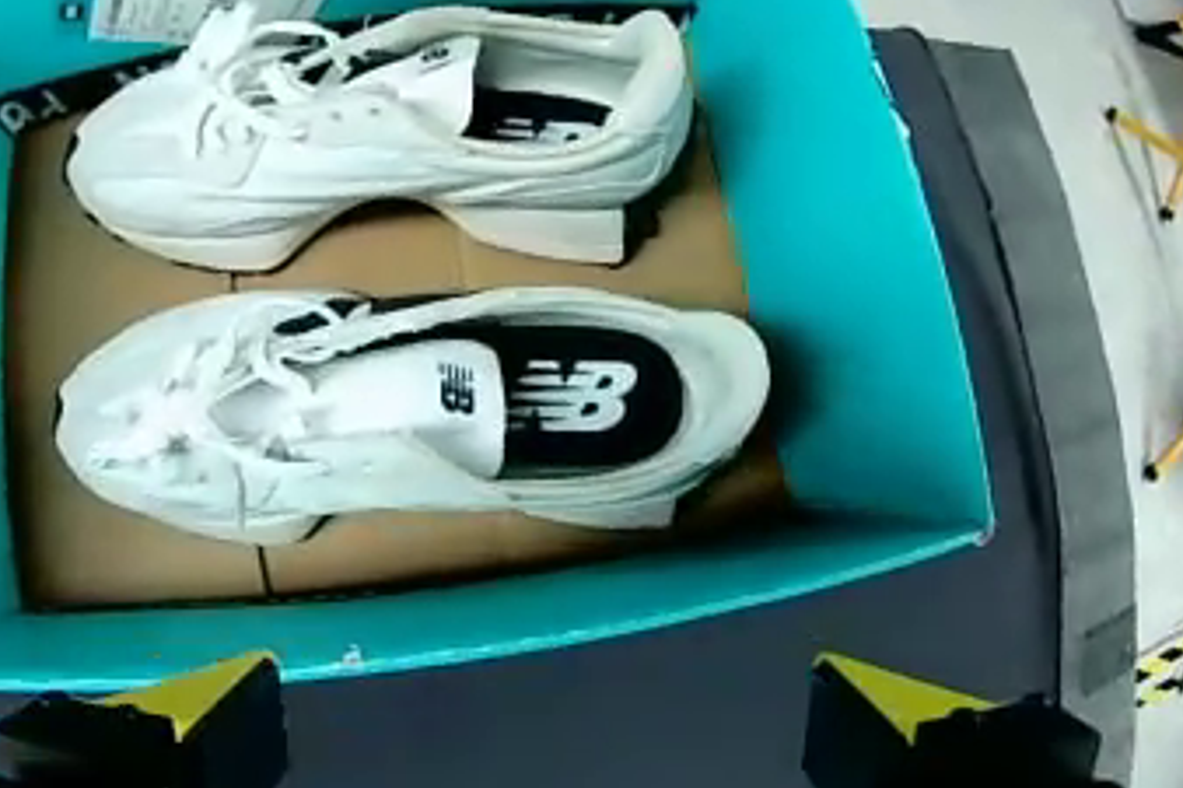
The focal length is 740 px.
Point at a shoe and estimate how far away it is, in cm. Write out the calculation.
Position in the image: (253, 415)
Opposite edges: (411, 304), (414, 510)
Span in the image = √((414 − 411)² + (510 − 304)²) = 206 px
Physical span ≈ 6.9 cm
Distance from the camera = focal length × physical span / span in the image = 740 × 6.9 / 206 = 24.8 cm
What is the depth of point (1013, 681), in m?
0.361
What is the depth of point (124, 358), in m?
0.268
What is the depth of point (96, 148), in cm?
27.7
